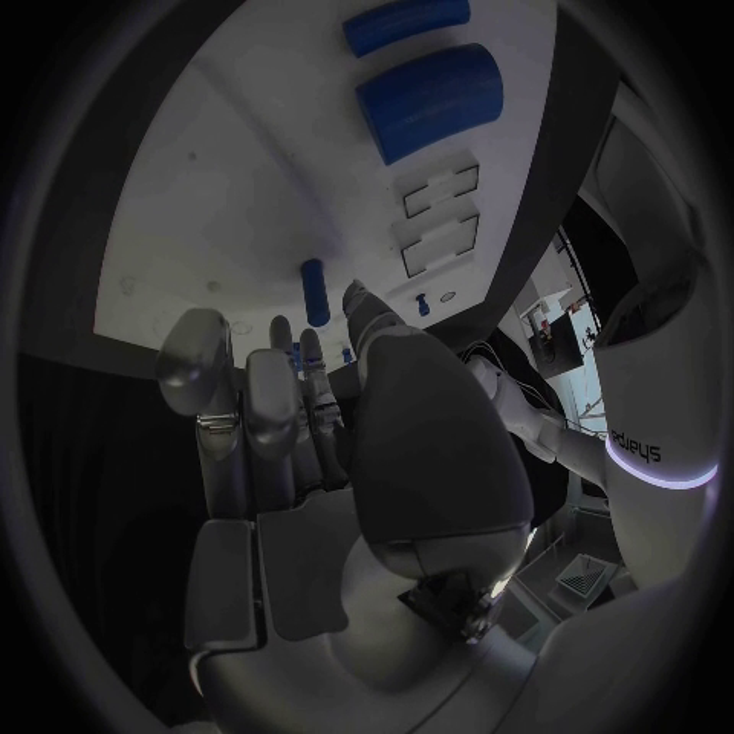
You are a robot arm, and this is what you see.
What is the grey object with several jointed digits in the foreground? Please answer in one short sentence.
It is a robotic hand.
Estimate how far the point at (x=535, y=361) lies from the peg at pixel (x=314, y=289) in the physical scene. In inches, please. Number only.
77.9
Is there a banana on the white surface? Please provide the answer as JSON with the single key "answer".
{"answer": "no"}
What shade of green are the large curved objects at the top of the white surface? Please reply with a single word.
Blue
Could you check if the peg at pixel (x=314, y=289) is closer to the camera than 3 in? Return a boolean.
False
